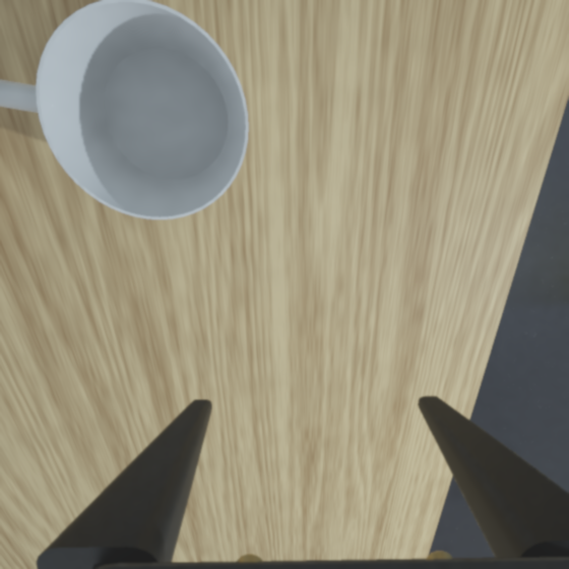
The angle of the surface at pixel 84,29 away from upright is 2°.
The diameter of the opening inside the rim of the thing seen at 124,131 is 8.7 centimeters.
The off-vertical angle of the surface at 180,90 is 90°.
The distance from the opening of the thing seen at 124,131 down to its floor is 7.9 centimeters.
